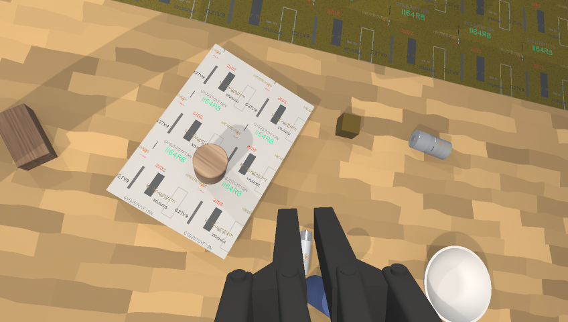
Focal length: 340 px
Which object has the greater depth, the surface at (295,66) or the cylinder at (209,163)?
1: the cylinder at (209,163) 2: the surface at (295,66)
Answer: 2
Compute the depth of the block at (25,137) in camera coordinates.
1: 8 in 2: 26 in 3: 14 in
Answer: 3
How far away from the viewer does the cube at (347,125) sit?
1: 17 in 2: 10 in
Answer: 1
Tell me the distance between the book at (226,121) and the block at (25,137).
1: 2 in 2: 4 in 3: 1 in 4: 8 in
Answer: 4
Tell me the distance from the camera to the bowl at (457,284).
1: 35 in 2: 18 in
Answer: 2
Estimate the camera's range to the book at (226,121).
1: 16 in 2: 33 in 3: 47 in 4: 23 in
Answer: 1
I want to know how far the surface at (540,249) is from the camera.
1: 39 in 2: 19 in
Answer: 2
